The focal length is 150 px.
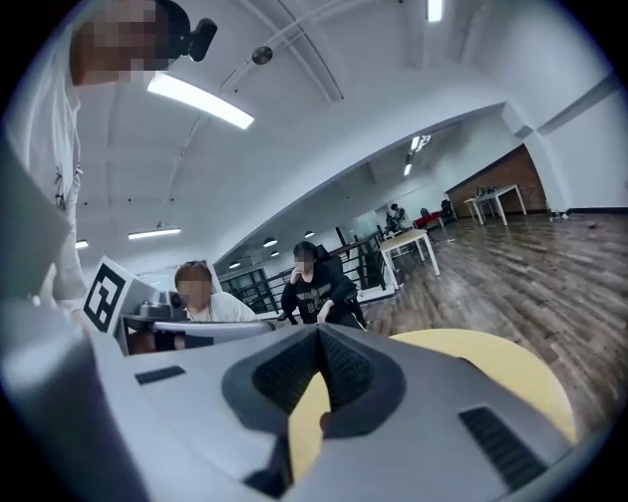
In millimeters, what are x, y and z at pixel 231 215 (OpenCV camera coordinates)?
(-2007, -857, 3366)

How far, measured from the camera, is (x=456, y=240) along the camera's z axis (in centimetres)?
292.3

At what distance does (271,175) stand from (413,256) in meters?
3.970

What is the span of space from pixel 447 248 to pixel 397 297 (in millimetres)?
2089

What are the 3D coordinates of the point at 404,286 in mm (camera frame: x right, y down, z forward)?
(1527, 607, 2299)

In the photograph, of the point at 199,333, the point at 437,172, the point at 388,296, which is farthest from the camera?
the point at 437,172

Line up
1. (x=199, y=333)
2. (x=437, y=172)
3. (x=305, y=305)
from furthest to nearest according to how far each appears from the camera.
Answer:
(x=437, y=172) > (x=305, y=305) > (x=199, y=333)

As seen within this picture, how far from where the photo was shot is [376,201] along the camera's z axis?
5.084m

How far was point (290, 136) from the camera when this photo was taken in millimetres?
2306

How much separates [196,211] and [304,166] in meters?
3.011

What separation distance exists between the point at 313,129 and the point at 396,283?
2963mm

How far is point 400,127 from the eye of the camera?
1.719 metres

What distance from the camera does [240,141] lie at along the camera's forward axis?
210.3 centimetres

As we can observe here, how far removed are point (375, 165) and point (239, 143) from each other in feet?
14.783

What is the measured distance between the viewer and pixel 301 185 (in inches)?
99.84

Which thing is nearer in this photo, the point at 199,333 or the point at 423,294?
the point at 199,333

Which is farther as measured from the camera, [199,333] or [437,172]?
[437,172]

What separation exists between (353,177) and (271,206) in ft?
12.008

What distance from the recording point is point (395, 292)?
2.247 meters

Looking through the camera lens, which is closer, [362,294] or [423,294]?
[423,294]

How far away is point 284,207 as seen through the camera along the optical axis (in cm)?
277.6

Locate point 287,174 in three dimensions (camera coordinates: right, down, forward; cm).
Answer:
(-49.2, -141.0, 258.5)

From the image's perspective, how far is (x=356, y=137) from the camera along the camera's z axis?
6.596 ft
